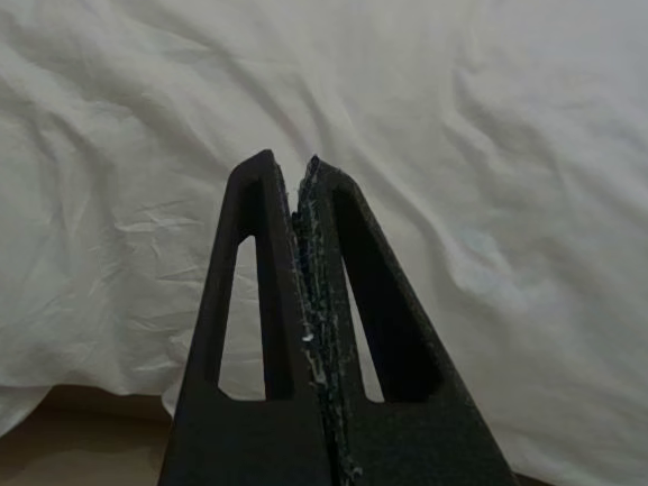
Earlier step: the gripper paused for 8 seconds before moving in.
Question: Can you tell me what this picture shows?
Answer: A pair of dark gripper fingers, nearly closed, points at a wrinkled, pale cloth that fills most of the view, with a bit of brownish surface showing at the lower left.

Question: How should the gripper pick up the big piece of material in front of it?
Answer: Pinch a raised fold gently between the fingertips and lift slowly so it doesn't snag.

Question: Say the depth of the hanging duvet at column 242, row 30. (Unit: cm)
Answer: Looks like 53 centimeters.

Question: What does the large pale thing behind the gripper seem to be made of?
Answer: It seems to be made of soft, thin woven fabric.

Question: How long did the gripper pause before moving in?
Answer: 8 seconds

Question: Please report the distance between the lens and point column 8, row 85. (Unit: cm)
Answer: Roughly 54 centimeters from the viewpoint.

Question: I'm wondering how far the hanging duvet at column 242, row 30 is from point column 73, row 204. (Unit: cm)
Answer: roughly 19 centimeters

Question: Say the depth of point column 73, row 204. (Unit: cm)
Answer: Depth: 57 centimeters.

